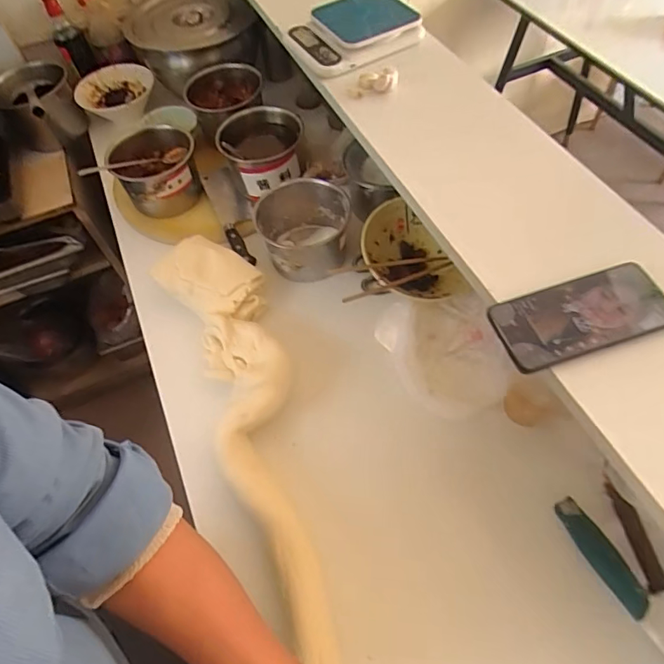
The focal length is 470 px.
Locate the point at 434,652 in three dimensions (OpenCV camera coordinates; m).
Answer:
(0.132, 0.411, 0.605)

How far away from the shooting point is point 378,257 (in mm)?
797

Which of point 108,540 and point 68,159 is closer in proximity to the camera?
point 108,540

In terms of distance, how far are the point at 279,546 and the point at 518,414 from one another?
346 millimetres

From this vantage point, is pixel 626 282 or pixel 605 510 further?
pixel 605 510

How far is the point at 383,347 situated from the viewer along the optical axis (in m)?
0.732

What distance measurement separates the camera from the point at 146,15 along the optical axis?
0.981 metres

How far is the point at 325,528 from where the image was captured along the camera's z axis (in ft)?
2.192

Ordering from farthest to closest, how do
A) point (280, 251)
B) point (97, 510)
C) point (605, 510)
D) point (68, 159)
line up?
point (68, 159), point (280, 251), point (605, 510), point (97, 510)

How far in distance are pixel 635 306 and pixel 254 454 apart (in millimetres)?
496

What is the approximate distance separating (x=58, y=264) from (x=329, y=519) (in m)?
0.785

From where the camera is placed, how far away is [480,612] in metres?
0.610

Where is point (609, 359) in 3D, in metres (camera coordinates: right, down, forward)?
(0.261, 0.026, 0.443)

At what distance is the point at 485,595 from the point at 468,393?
26.1cm

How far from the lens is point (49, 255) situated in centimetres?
97.9

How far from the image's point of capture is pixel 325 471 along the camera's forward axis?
678 millimetres

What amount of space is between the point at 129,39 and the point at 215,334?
74.4 cm

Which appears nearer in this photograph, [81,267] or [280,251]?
[280,251]

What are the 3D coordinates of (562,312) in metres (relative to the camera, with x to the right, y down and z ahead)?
(0.217, -0.018, 0.445)

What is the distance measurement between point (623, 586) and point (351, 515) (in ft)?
1.085

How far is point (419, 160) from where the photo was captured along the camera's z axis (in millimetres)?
756

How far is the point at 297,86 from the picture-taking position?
1.034m

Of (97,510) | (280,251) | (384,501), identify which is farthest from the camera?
(280,251)
